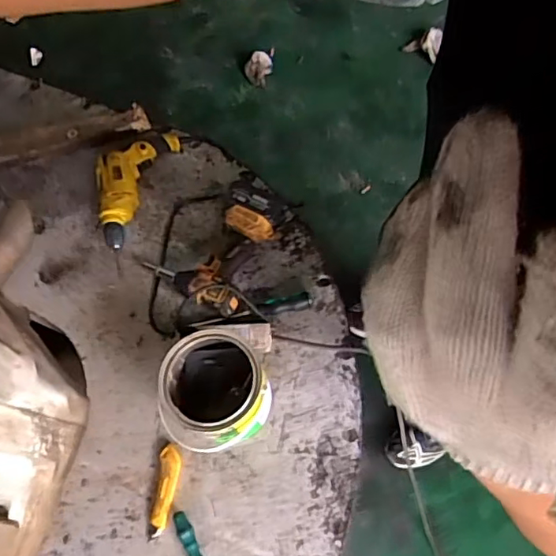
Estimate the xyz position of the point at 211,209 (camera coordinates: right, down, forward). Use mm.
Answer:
(-134, -139, 1149)

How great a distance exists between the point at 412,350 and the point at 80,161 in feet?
3.903

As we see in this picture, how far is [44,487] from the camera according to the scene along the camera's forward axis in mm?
516

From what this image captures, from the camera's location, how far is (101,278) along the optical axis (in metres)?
1.111

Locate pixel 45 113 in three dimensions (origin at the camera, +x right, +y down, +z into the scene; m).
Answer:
(-0.539, -0.380, 1.336)

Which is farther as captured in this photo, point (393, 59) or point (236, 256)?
point (393, 59)

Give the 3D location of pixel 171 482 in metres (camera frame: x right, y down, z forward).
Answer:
(-0.177, 0.339, 0.927)

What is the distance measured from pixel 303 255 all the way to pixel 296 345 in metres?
0.183

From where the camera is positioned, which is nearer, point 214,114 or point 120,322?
point 120,322

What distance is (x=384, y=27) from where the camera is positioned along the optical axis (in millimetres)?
1964

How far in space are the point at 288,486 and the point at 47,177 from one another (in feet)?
2.679

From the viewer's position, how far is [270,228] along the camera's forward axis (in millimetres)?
1062

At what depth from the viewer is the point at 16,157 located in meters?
1.230

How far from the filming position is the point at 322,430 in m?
0.952

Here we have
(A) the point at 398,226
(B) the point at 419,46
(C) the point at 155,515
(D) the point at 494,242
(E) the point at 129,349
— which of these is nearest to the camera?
(D) the point at 494,242

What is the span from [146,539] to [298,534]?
24.8 centimetres

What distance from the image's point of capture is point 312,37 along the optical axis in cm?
194.1

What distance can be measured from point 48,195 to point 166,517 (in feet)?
2.325

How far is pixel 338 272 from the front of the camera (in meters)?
1.502

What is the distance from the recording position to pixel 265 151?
1.784 metres

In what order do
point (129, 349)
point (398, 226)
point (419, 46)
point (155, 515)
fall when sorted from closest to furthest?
point (398, 226) < point (155, 515) < point (129, 349) < point (419, 46)

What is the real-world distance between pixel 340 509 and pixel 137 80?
1572 mm

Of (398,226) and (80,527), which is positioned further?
(80,527)
